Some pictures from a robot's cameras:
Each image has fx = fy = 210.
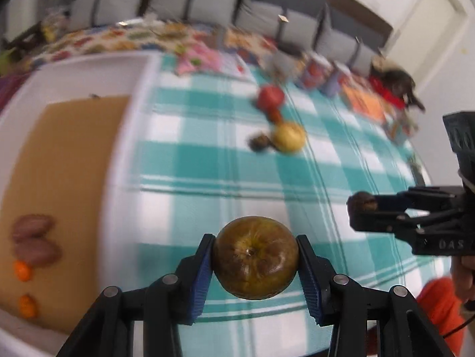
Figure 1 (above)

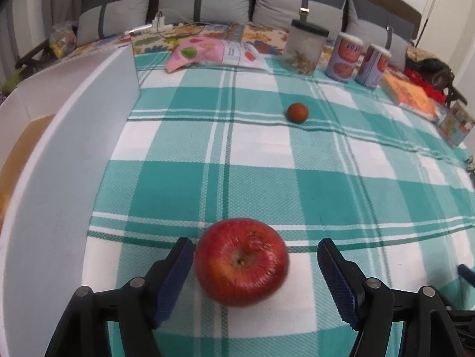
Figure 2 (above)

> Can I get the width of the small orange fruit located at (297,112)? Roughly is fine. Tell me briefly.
3 cm or so.
